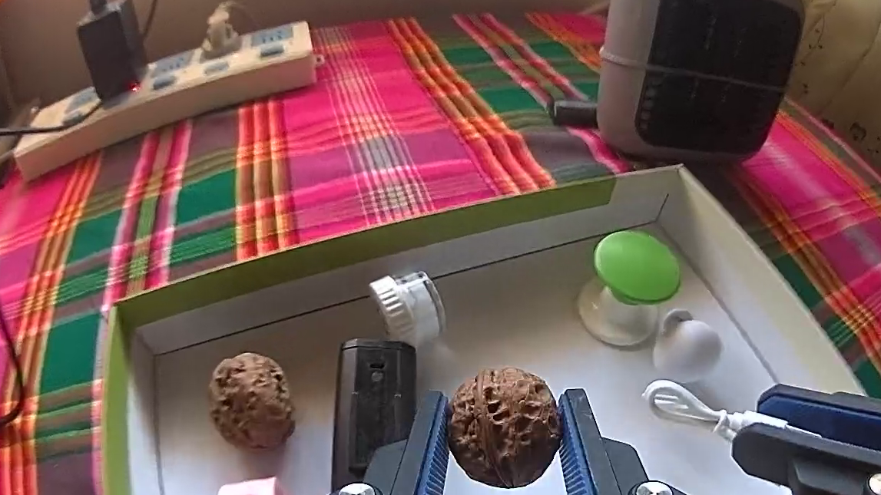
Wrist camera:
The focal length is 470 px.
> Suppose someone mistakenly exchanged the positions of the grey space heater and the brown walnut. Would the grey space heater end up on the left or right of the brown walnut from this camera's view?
left
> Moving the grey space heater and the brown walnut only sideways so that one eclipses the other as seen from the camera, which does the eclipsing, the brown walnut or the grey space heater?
the brown walnut
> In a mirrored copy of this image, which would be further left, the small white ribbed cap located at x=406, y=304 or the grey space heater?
the grey space heater
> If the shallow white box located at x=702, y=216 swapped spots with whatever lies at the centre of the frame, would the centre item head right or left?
right
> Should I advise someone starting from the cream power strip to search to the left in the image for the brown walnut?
no
